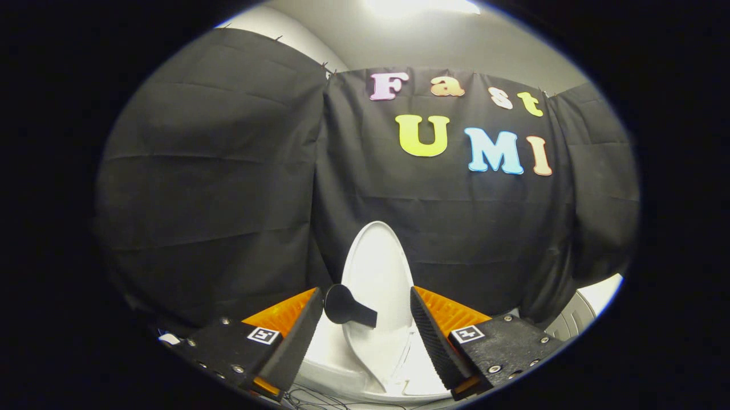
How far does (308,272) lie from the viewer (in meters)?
1.029

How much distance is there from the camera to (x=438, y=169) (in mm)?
952

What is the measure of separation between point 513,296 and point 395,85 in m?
1.815

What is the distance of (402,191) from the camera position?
39.44 inches

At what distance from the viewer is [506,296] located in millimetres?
842

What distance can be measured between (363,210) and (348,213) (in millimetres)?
92

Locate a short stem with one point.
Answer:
[347, 308]

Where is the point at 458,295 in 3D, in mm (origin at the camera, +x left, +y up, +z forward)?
(-522, -564, 918)

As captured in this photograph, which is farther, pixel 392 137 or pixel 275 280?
pixel 392 137

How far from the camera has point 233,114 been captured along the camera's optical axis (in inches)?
20.21

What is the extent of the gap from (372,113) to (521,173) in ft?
3.300

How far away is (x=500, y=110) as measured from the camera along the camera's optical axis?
815 millimetres

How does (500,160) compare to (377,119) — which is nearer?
(500,160)

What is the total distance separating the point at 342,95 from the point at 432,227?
45.76 inches

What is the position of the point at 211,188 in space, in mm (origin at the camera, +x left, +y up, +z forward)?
(599, 102, 508)

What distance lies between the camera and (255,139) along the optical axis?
26.30 inches

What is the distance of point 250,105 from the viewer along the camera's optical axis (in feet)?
1.889

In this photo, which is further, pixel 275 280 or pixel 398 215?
pixel 398 215
